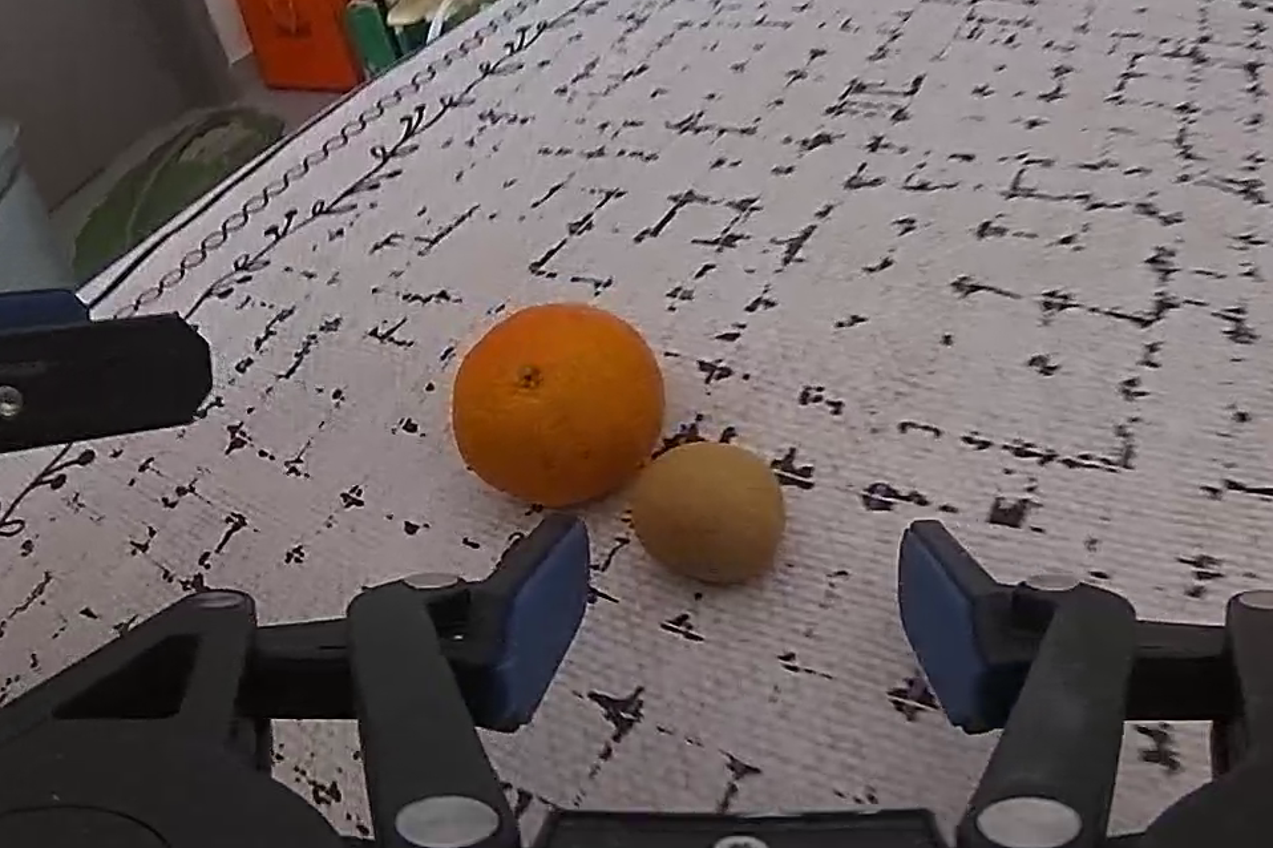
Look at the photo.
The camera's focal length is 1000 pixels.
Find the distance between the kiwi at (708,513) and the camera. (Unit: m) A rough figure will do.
0.17
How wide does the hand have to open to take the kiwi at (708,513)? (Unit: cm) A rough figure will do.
3
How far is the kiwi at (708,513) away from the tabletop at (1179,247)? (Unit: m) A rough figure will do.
0.14
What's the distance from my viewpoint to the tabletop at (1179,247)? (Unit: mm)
229
